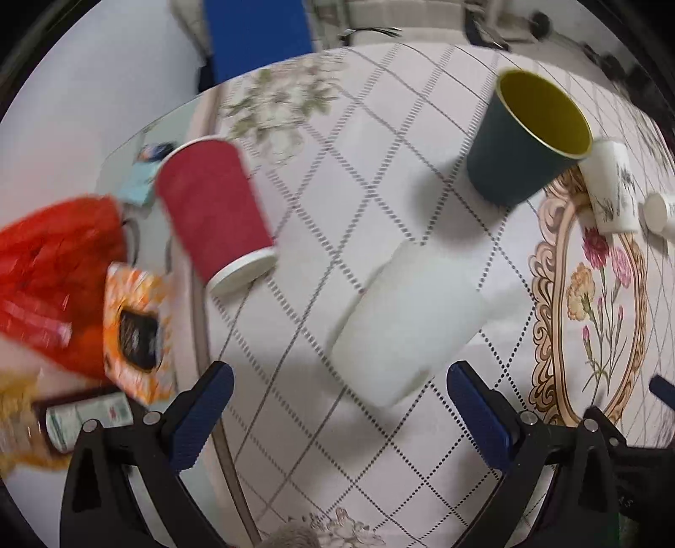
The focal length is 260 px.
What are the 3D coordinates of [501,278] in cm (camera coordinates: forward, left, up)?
(21.1, -15.3, 0.5)

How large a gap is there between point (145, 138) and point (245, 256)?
38.8cm

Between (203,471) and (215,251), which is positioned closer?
(215,251)

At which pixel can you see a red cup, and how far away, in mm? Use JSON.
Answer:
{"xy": [215, 215], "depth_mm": 200}

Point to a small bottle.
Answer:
[88, 417]

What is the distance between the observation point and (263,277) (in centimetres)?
25.4

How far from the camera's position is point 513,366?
0.664 feet

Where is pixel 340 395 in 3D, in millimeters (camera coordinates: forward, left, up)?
(236, -1, -109)

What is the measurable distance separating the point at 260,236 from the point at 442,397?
22.4 centimetres

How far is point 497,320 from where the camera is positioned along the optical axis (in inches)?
8.20

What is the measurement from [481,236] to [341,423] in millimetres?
229

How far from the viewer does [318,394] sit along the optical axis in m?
0.240

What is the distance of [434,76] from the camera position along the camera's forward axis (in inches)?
8.99

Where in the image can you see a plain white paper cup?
(404, 320)

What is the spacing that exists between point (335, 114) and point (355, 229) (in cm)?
14.2

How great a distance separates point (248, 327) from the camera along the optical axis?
0.256 meters

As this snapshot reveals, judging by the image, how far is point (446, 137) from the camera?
225 millimetres

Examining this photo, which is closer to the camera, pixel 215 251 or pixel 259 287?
pixel 215 251

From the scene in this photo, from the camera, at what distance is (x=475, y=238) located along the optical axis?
0.712ft
